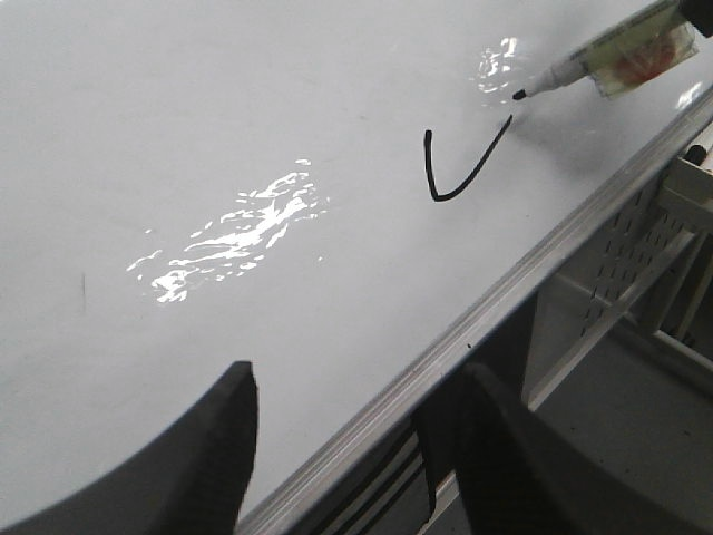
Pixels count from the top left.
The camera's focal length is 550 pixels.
Q: What's the range from the camera to the point at (218, 324)? Roughly is fine.
A: 25 cm
Q: What's the range from the camera to the point at (536, 492)? Roughly is fine.
A: 7 cm
Q: What's the range from the camera to the point at (157, 108)? Roughly is fine.
A: 24 cm
Q: What's the range from the camera to the point at (8, 278)? Roughly is fine.
A: 21 cm
Q: What's the range from the camera to the point at (668, 477)? Roughly is fine.
A: 101 cm
